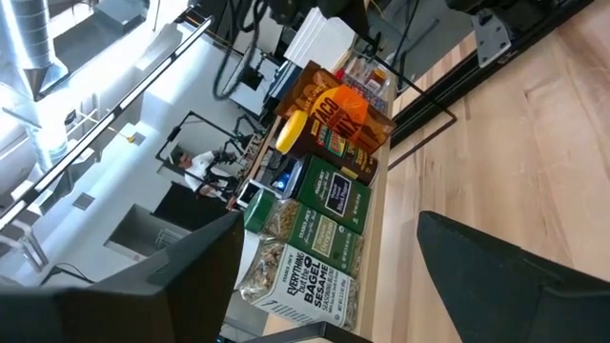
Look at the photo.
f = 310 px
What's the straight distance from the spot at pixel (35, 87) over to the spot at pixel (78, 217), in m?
approx 1.899 metres
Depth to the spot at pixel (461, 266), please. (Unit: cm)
I'd estimate 8.2 centimetres.
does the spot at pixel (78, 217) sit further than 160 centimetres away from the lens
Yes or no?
yes
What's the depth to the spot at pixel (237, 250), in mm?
That's 99 millimetres.
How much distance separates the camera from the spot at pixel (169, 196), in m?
Depth: 4.013 metres.
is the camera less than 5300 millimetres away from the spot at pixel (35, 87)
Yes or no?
yes
